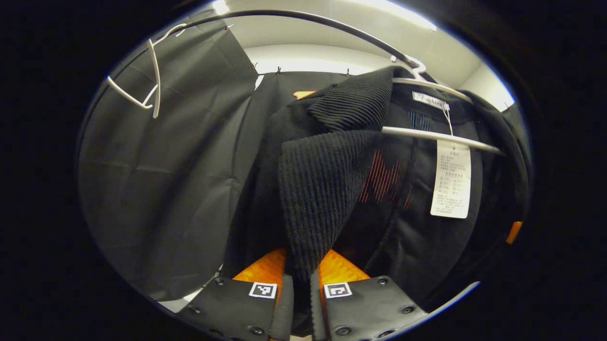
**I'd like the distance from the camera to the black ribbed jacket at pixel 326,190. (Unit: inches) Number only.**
3.7

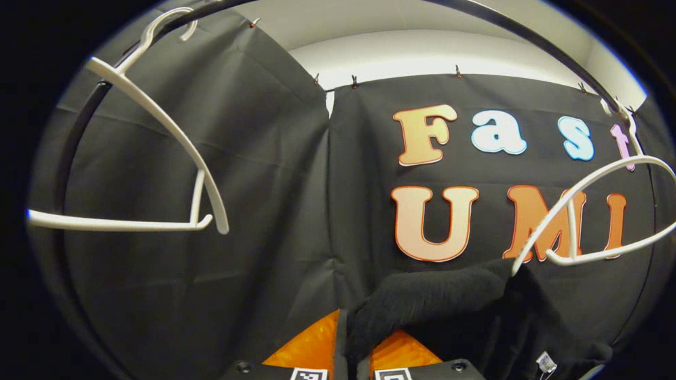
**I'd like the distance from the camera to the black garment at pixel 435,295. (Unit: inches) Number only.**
3.9

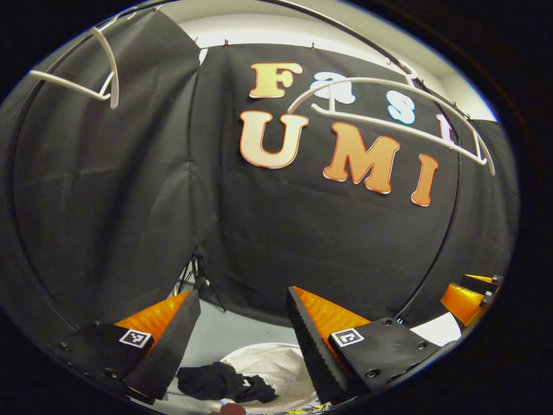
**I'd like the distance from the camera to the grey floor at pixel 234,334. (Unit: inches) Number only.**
32.5

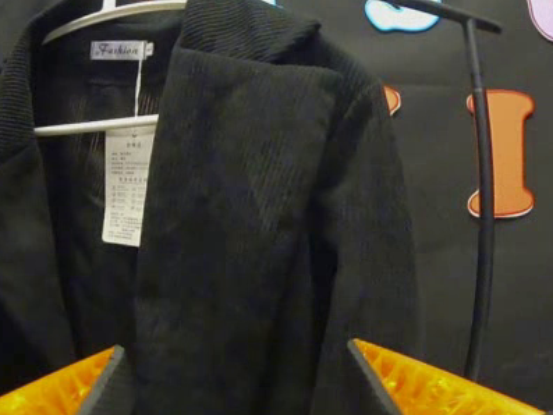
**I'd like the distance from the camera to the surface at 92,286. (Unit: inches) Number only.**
12.6

